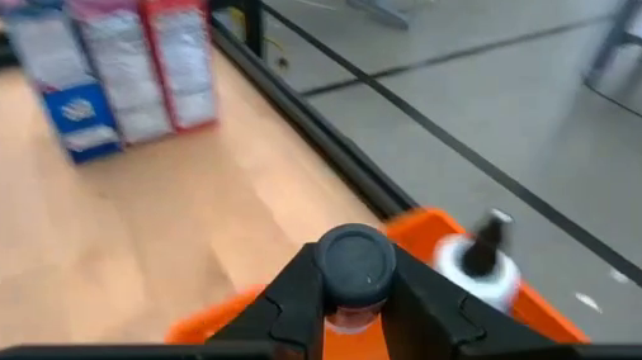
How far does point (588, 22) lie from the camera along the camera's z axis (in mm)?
2978

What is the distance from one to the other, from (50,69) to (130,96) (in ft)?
0.186

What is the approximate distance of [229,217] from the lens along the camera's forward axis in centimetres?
29.1

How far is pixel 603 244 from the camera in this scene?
1.415m

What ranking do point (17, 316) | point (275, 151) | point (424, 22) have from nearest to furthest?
point (17, 316) → point (275, 151) → point (424, 22)

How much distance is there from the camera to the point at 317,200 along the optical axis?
0.307m

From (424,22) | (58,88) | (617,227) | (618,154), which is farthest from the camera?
(424,22)

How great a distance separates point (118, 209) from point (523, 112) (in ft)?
6.997

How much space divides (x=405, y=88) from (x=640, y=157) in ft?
3.553

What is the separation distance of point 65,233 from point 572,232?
158.8cm

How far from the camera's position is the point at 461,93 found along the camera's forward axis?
7.130 ft

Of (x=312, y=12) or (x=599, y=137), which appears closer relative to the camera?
(x=599, y=137)

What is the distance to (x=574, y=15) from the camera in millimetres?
3066

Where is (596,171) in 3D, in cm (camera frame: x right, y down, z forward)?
(114.1, -3.3, 172.3)

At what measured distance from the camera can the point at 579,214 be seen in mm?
1523

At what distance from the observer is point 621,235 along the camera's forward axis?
1455 millimetres

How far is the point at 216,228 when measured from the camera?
282 mm

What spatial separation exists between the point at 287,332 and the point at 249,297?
12.5cm

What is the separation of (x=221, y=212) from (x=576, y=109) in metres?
2.285

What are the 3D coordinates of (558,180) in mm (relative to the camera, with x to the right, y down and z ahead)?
(950, 4, 1663)

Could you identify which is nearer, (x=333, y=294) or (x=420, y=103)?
(x=333, y=294)

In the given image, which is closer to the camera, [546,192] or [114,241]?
[114,241]

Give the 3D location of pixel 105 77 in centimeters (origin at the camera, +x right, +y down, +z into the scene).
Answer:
(-15.9, -7.5, 29.8)
